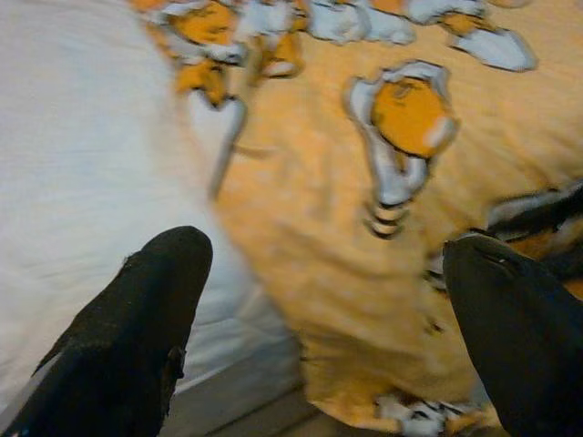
### What's the distance to point (286, 305) from the camera position? Tell me briefly.
Maybe 34.0 centimeters.

### How far are point (107, 190) and point (547, 296) from each other? Tell me briefly.
It comes to 36.3 centimeters.

### Give me the depth of point (485, 371). Tell me briefly.
It's 7.8 centimeters away.

### distance from point (485, 371) to point (68, 144)? Tell me briefly.
~43.0 centimeters

### Which lies at a shorter distance from the camera: point (107, 190) or point (485, 317)? Tell me briefly.
Point (485, 317) is closest.

### Does the camera see point (547, 296) at a greater distance than point (381, 119)? Return a boolean.
false

### Guess how far point (68, 144) is from the lens. Tell me briefly.
Point (68, 144) sits about 38.6 centimeters away.

